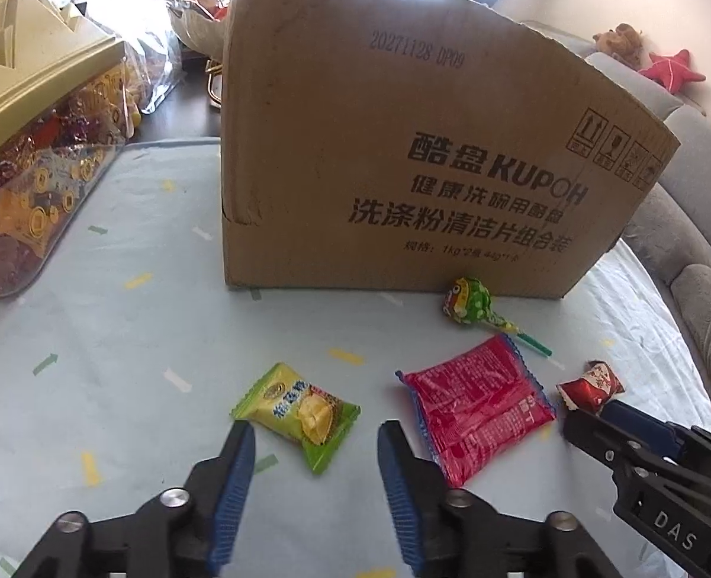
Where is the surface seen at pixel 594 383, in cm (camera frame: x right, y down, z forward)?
(13.7, 4.7, 16.9)

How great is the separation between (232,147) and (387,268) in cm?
9.6

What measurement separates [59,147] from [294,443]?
218mm

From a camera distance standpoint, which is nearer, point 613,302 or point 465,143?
point 465,143

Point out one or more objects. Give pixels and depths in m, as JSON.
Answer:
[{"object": "green lollipop", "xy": [466, 302], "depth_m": 0.181}, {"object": "pale blue cloth", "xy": [84, 350], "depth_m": 0.130}, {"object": "tall cardboard box", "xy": [409, 172], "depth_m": 0.138}, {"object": "green durian candy", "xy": [306, 418], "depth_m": 0.128}, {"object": "pink packet", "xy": [478, 409], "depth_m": 0.142}]

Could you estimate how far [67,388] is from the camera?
0.380ft

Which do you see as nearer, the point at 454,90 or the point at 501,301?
the point at 454,90

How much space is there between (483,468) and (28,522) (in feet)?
0.64

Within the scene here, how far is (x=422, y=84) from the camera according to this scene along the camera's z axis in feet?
0.36

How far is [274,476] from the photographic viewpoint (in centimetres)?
11.9

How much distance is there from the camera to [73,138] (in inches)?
6.69

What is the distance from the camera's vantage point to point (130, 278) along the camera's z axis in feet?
0.54

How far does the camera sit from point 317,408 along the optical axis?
5.14 inches

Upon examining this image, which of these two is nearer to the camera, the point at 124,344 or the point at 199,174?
the point at 124,344

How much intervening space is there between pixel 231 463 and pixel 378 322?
4.39 inches

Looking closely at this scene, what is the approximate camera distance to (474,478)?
0.446 ft

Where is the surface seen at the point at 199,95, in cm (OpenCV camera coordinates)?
(-18.1, -24.7, 37.5)

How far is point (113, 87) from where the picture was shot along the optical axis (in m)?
0.21
